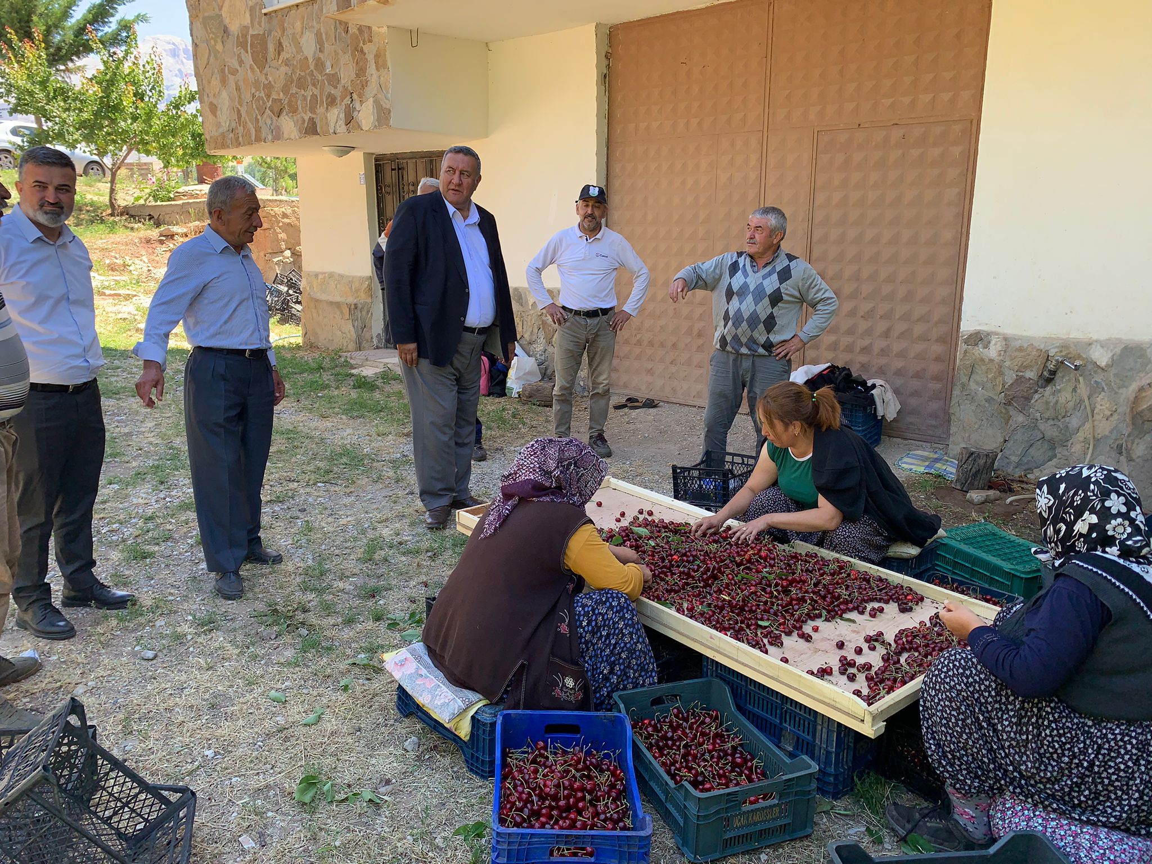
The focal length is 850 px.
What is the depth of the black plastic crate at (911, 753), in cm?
281.8
